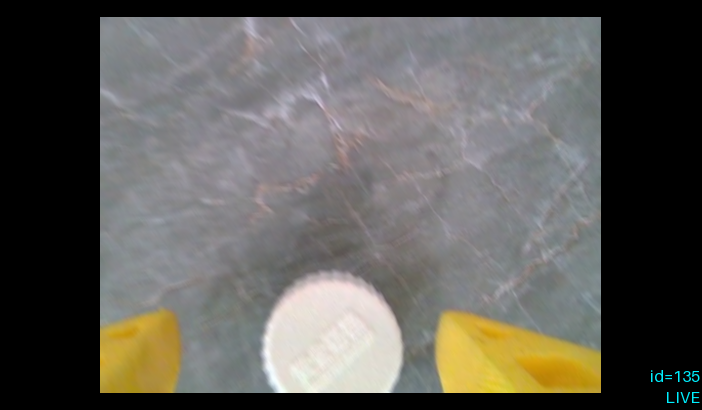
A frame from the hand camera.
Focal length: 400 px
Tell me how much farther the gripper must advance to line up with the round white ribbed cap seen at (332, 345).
~1.5 centimetres.
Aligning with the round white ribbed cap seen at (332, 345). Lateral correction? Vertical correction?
Right: 0.7 centimetres, down: 2.1 centimetres.
